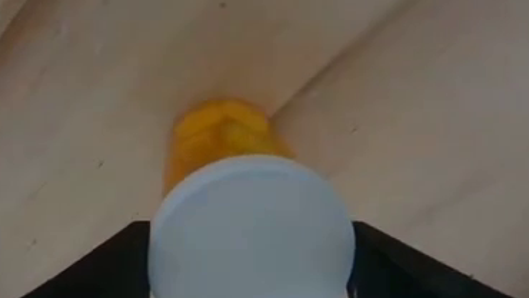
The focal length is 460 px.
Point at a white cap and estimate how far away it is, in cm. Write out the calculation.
Location: (250, 228)
Endpoints: (149, 250), (353, 250)
Size in the image = 353 - 149 = 204 px
True size ≈ 4.3 cm
Depth = focal length × true size / size in the image = 460 × 4.3 / 204 = 9.7 cm
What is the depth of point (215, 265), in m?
0.097
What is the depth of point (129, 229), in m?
0.099
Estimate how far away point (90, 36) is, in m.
0.143
